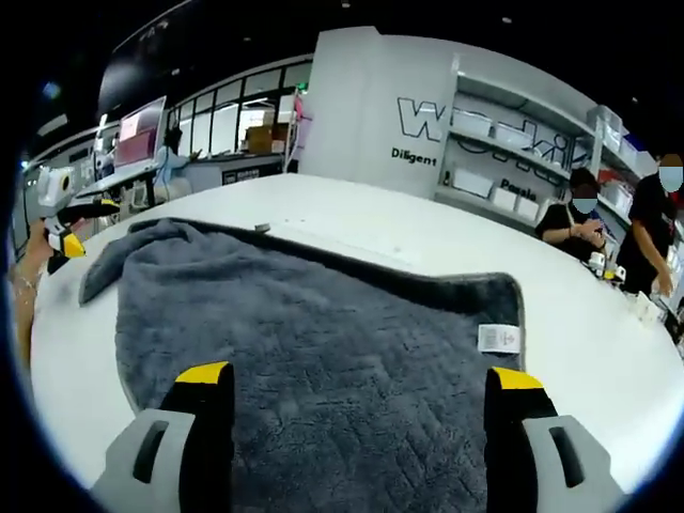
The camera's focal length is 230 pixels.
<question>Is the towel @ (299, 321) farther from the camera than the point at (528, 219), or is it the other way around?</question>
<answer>The point at (528, 219) is deeper.</answer>
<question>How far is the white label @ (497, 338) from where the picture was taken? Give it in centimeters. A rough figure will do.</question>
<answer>Close to 20 centimeters.</answer>
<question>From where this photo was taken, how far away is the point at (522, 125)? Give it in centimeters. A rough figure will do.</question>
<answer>Roughly 160 centimeters from the viewpoint.</answer>
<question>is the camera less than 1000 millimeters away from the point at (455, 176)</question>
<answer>nope</answer>
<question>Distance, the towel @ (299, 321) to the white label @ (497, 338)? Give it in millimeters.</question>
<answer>~209 millimeters</answer>
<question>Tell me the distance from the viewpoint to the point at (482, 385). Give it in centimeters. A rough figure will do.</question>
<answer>Roughly 16 centimeters from the viewpoint.</answer>
